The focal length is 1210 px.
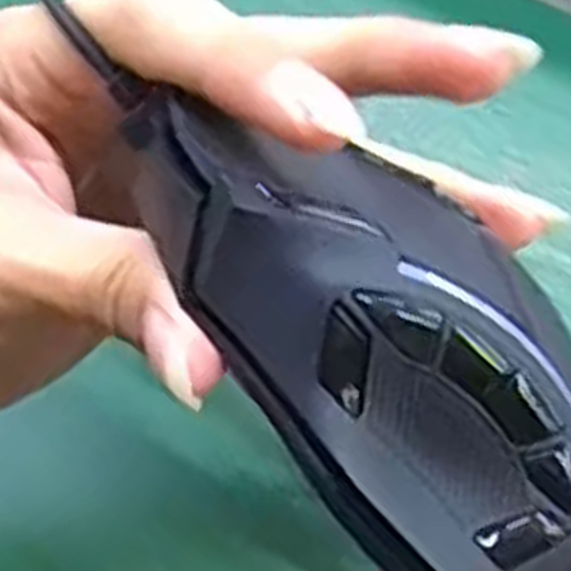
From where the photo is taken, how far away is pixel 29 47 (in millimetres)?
219

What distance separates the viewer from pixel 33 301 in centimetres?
21.2

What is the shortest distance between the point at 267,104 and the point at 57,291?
56 millimetres

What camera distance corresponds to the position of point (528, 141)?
443 mm

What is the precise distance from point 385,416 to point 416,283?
0.02 metres

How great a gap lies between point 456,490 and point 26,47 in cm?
11.0

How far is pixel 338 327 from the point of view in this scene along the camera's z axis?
18.5 cm

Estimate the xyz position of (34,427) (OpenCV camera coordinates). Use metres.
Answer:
(-0.074, 0.042, 0.359)

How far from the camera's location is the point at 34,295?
0.21 meters

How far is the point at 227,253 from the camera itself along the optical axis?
0.18 m

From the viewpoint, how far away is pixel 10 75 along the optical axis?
222 mm

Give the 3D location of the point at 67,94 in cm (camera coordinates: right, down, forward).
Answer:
(-4.1, -3.5, 22.1)

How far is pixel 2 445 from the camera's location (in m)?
0.36

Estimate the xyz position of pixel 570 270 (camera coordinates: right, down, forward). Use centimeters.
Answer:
(9.6, -0.5, 41.0)

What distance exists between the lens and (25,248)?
21.5 cm
